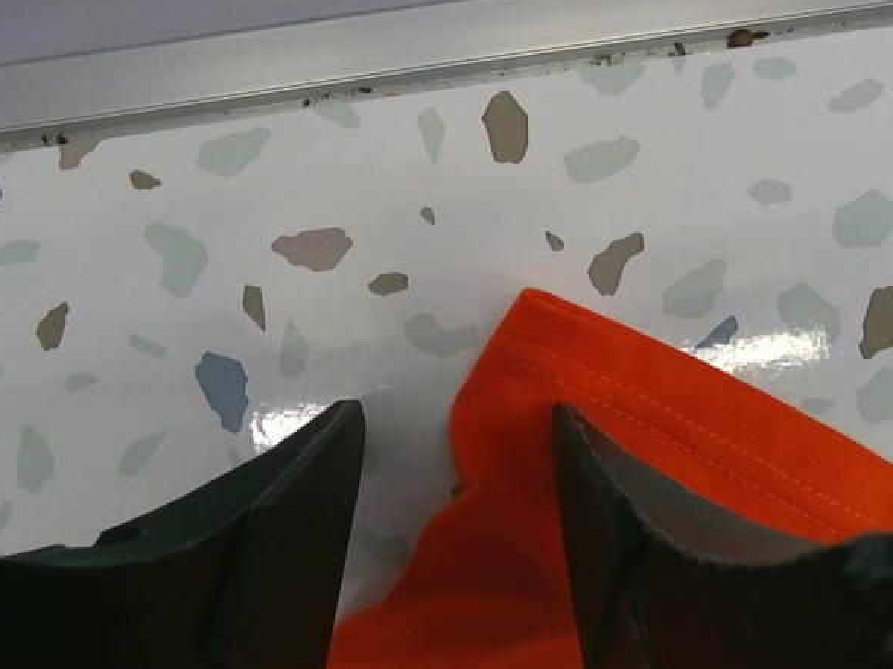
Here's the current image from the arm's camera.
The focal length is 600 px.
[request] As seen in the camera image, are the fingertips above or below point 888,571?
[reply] above
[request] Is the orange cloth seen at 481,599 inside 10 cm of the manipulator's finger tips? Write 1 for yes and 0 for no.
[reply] 1
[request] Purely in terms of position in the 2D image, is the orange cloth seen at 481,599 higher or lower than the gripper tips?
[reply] lower
